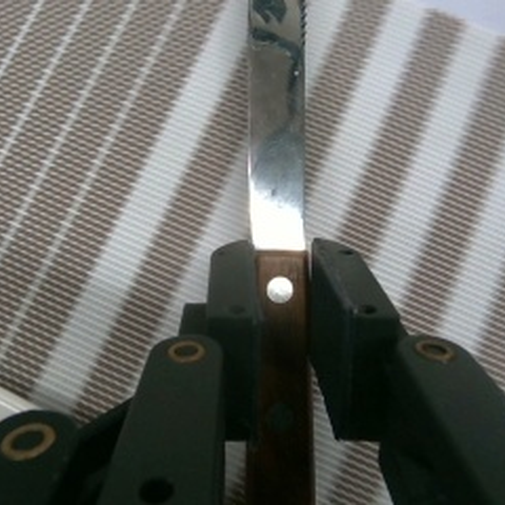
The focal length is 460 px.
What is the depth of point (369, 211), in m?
0.12
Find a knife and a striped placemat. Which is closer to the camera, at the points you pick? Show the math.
Knife: at (278, 451), depth ≈ 8.9 cm
Striped placemat: at (22, 152), depth ≈ 12.6 cm
Compare the depths: 8.9 < 12.6
Closer to the camera: knife
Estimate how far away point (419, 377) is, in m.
0.07
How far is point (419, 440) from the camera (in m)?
0.06
